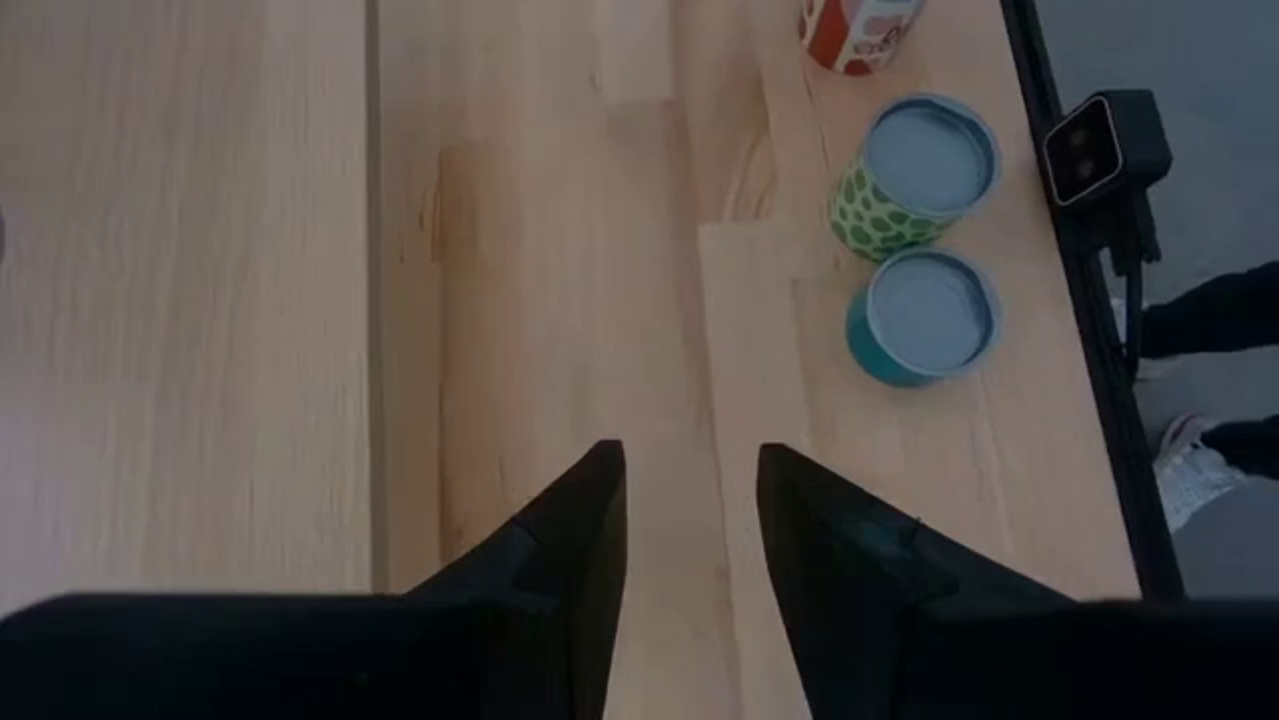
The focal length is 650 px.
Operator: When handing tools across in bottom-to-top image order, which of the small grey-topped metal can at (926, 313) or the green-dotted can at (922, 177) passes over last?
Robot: the green-dotted can
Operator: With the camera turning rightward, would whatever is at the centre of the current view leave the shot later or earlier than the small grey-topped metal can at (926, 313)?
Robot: earlier
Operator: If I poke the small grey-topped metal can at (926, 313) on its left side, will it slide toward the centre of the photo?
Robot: no
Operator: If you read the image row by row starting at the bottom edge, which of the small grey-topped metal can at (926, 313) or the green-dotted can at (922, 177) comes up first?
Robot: the small grey-topped metal can
